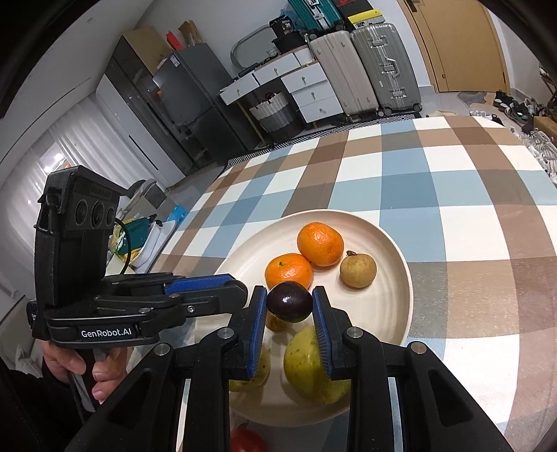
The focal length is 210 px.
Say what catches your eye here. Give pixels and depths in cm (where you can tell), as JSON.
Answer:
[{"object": "cream plate", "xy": [386, 306], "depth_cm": 14.1}, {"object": "small brown fruit", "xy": [357, 270], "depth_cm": 15.2}, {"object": "red tomato", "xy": [245, 440]}]

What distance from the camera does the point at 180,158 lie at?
2.635m

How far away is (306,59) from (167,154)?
7.788 ft

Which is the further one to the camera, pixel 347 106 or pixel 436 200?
pixel 347 106

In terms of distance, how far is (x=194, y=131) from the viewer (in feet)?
6.602

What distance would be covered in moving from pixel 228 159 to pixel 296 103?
104.3 centimetres

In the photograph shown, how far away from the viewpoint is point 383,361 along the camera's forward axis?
0.060 meters

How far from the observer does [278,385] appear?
0.138 metres

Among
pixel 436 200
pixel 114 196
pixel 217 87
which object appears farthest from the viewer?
pixel 217 87

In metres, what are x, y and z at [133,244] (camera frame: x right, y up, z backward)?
(-0.623, -0.014, -0.699)

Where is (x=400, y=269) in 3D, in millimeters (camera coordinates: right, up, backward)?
(80, -20, -137)

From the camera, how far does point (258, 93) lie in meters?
1.840

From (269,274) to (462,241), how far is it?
17.4 cm

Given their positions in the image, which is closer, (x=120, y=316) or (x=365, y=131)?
(x=120, y=316)

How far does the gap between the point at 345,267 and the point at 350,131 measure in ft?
1.079

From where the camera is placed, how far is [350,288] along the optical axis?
0.554 ft

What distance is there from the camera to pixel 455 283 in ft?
0.416

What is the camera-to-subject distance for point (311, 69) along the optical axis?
121.6 cm
